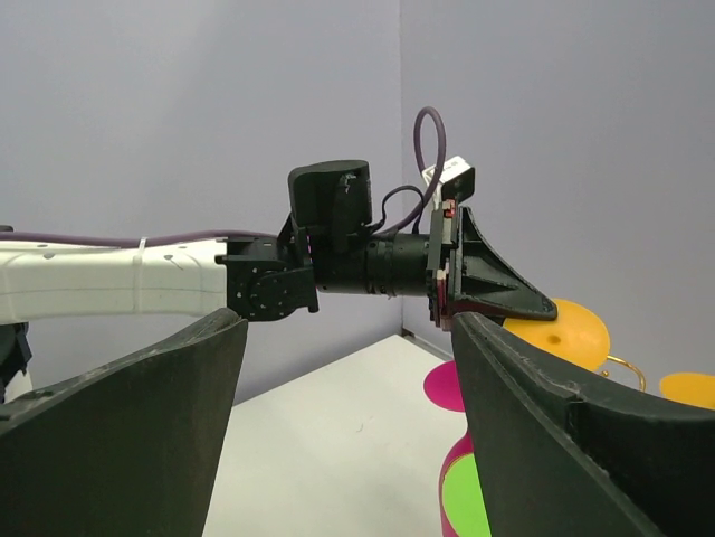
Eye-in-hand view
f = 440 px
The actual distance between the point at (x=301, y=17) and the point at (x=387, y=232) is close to 0.528 metres.
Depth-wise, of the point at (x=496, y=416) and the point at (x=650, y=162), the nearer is the point at (x=496, y=416).
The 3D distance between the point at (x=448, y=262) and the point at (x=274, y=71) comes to 0.543 metres.
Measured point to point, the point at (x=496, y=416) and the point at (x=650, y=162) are 0.636 metres apart.
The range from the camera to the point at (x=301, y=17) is 0.740 metres.
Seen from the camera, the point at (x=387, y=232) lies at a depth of 0.405 metres.
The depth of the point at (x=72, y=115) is 0.591 metres.
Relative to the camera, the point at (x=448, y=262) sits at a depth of 0.360 metres.
